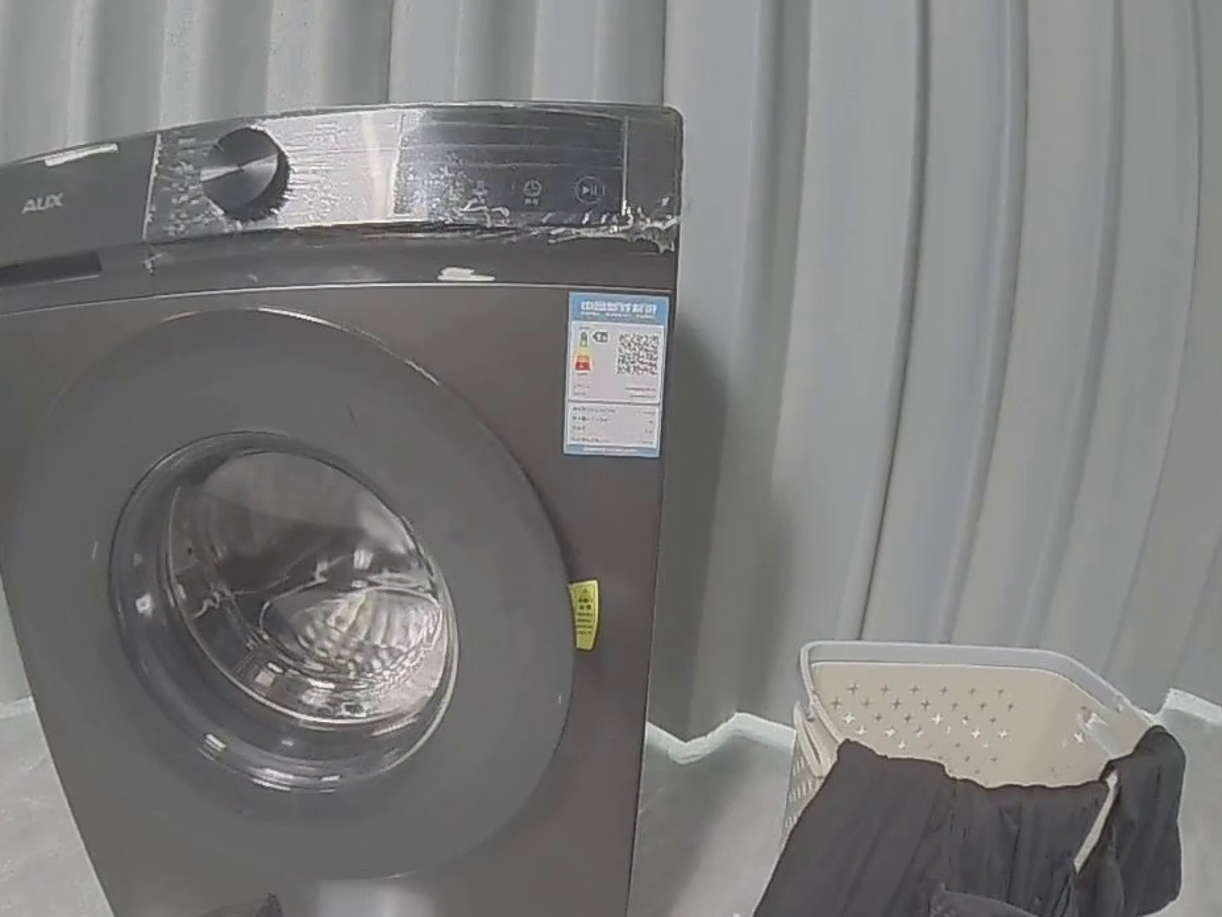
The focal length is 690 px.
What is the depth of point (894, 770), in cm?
55.4
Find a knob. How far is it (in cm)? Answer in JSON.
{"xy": [245, 166], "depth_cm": 39.3}
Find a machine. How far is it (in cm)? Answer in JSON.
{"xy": [316, 391], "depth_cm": 42.9}
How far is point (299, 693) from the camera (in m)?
0.643
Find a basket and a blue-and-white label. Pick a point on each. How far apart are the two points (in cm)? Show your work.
Basket: pixel (992, 714), depth ≈ 80.0 cm
Blue-and-white label: pixel (614, 335), depth ≈ 45.0 cm
Gap in the image plane ≈ 61.3 cm
Depth gap = 80.0 − 45.0 = 35.0 cm
Distance = √(gap in the image plane² + depth gap²) = √(61.3² + 35.0²) = 70.6 cm
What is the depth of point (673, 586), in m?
1.108
